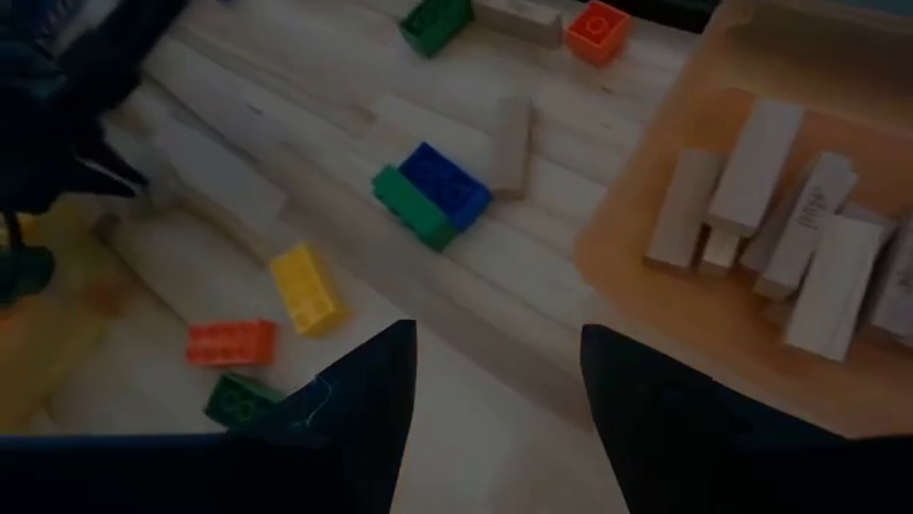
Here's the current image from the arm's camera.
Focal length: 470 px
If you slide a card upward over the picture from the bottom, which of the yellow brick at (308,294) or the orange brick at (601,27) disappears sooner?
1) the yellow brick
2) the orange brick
1)
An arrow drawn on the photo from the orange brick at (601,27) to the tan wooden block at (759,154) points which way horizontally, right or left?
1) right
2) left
1)
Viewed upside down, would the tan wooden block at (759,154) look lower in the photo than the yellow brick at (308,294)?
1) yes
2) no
1)
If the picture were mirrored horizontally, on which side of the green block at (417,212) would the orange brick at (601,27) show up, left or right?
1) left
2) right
1)
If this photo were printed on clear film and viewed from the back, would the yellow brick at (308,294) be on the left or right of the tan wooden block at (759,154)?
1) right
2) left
1)
